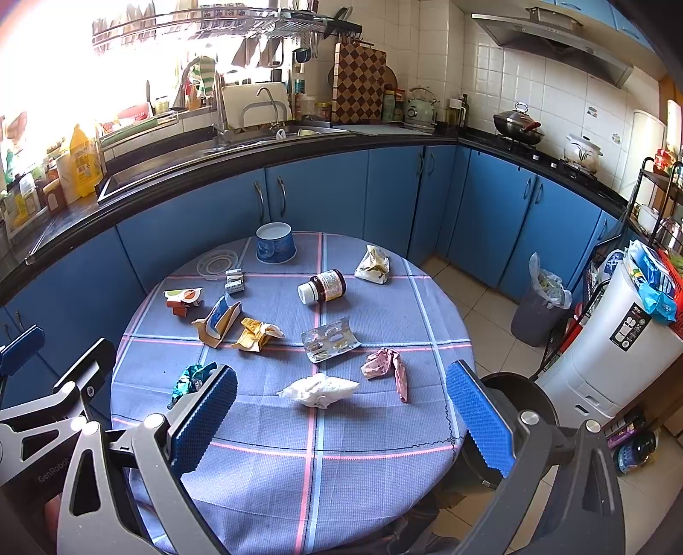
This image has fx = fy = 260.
Tell me how far into the scene the blister pack seen at (x=331, y=340) sits, measured from the camera. I need it in inches. 14.3
Depth of the torn carton seen at (x=217, y=322) from the viewer? I need it in inches. 14.3
How far back from the lens is the crumpled white tissue seen at (x=318, y=389)? I need it in inches. 10.6
Given 25 inches, is the orange carton seen at (x=184, y=302) nearer the camera than that? Yes.
Depth to the spot at pixel (x=426, y=256), please. I need it in inches. 60.1
Please identify which of the blue checked cloth seen at (x=342, y=469) and the blue cup seen at (x=275, y=244) is nearest the camera. blue checked cloth
What is the distance between the camera and the black bin seen at (x=516, y=398)? I need it in inches. 15.4
Roughly how far is the blister pack seen at (x=331, y=340) from the brown pill bottle seen at (x=325, y=286) in the actual scene? I need it in inches. 3.3
